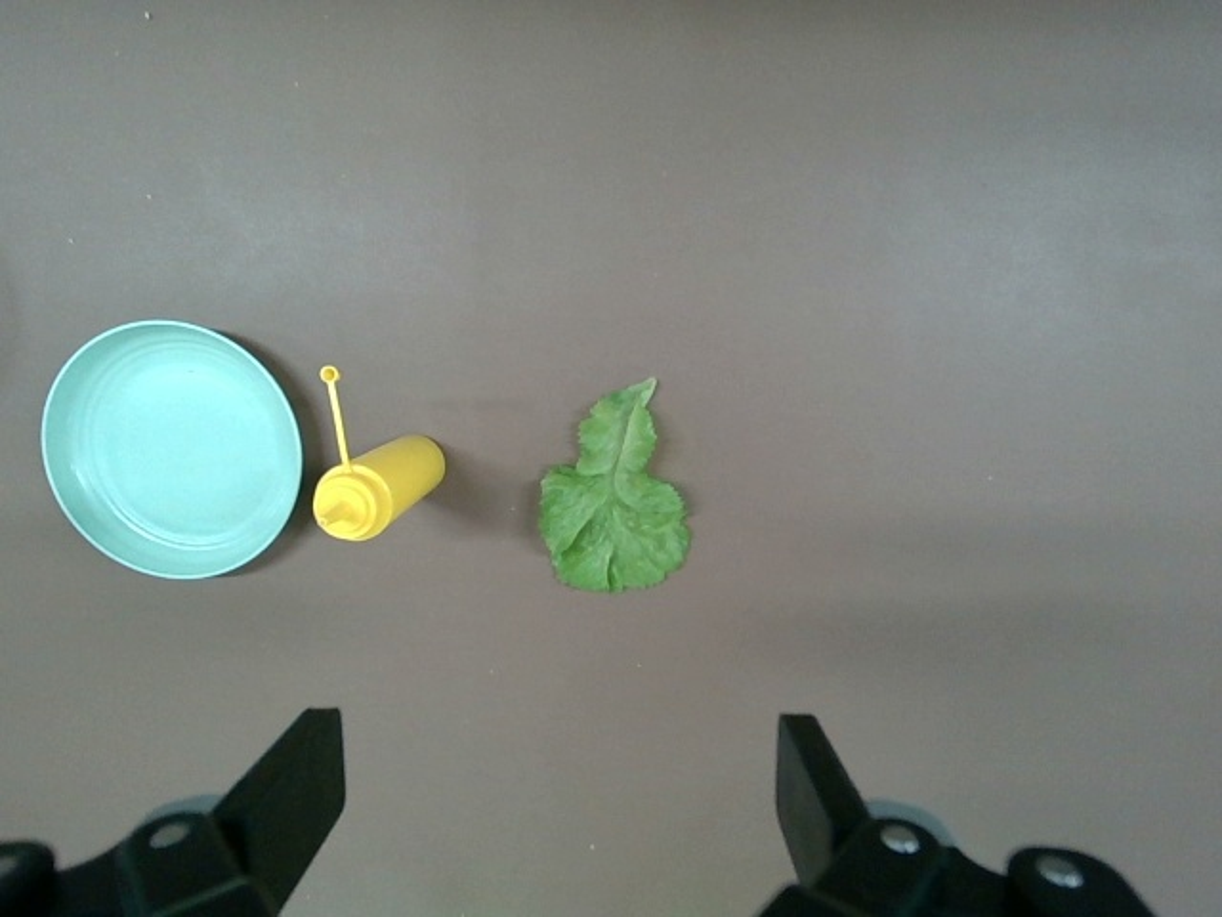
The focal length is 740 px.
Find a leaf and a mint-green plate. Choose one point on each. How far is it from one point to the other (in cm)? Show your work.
Leaf: pixel (613, 526), depth ≈ 57.7 cm
Mint-green plate: pixel (172, 438), depth ≈ 57.5 cm
Gap across the image ≈ 35.2 cm
Depth gap = 57.7 - 57.5 = 0.2 cm
Distance = √(gap across the image² + depth gap²) = √(35.2² + 0.2²) = 35.2 cm
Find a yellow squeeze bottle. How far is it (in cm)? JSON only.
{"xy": [371, 488], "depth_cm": 43.5}
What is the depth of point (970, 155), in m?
0.54
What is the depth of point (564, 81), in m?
0.53
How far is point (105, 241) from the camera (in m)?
0.56
